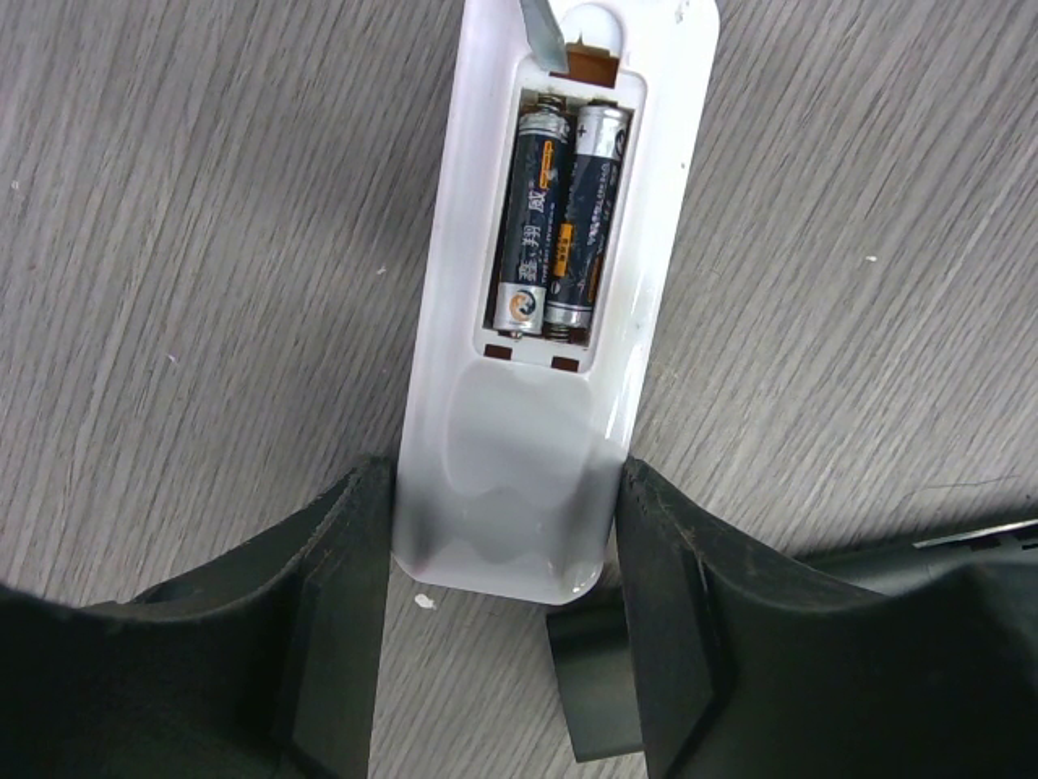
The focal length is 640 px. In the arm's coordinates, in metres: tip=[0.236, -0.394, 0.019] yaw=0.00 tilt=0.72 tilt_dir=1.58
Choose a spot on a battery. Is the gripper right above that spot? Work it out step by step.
Battery: pixel (539, 161)
Where the gripper would land: (506, 471)
Gap right in the picture: about 0.007 m
Gap up in the picture: about 0.065 m
Picture right, in the arm's axes = (cos(yaw), sin(yaw)) = (cos(0.00), sin(0.00)) = (1.000, 0.000)
Picture up, in the arm's axes = (-sin(yaw), cos(yaw)) = (0.000, 1.000)
Move = gap right * picture right + gap up * picture up = 0.007 * (1.000, 0.000) + 0.065 * (0.000, 1.000) = (0.007, 0.065) m
Target = tip + move = (0.236, -0.394) + (0.007, 0.065) = (0.243, -0.329) m
Distance to move = sqrt(0.007^2 + 0.065^2) = 0.065 m
Lined up (within 0.02 m)? 0.065 >= 0.02, so no
